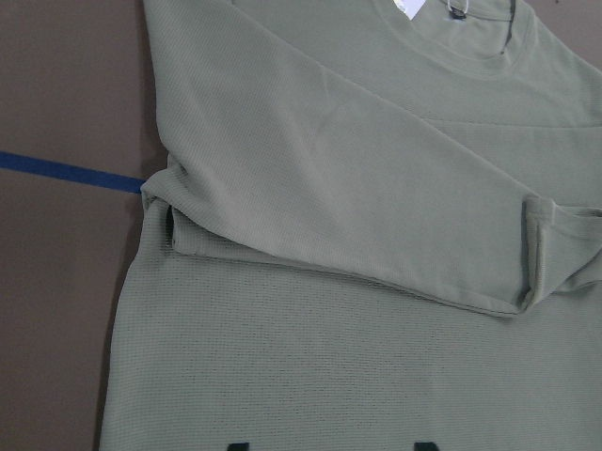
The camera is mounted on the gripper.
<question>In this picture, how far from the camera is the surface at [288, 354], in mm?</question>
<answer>The surface at [288, 354] sits about 300 mm away.</answer>
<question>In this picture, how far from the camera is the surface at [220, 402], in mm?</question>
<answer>The surface at [220, 402] sits about 279 mm away.</answer>
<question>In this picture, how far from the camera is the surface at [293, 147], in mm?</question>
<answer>The surface at [293, 147] sits about 336 mm away.</answer>
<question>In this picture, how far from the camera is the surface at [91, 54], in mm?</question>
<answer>The surface at [91, 54] sits about 289 mm away.</answer>
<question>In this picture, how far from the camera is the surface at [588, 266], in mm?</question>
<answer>The surface at [588, 266] sits about 427 mm away.</answer>
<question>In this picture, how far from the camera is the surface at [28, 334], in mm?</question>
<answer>The surface at [28, 334] sits about 246 mm away.</answer>
